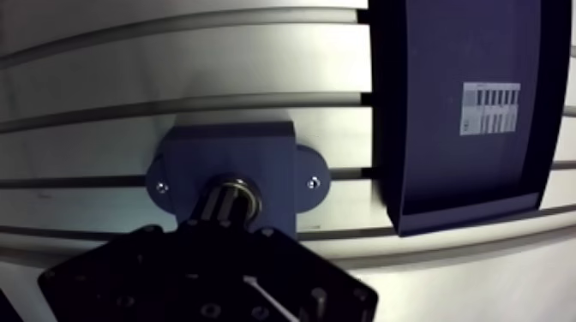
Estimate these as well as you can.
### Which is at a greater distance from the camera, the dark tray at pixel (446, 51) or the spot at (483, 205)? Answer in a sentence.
Between the dark tray at pixel (446, 51) and the spot at (483, 205), the one lying at greater depth is the spot at (483, 205).

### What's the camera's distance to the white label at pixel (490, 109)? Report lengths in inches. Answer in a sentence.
Looking through the camera, the white label at pixel (490, 109) is about 7.3 in away.

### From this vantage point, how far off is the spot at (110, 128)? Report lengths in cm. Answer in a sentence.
Along the camera's viewing axis, the spot at (110, 128) is 19.2 cm out.

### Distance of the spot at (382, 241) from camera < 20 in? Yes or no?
yes

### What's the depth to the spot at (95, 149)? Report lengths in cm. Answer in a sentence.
Along the camera's viewing axis, the spot at (95, 149) is 19.8 cm out.

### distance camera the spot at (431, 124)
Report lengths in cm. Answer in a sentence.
The spot at (431, 124) is at a depth of 19.0 cm.

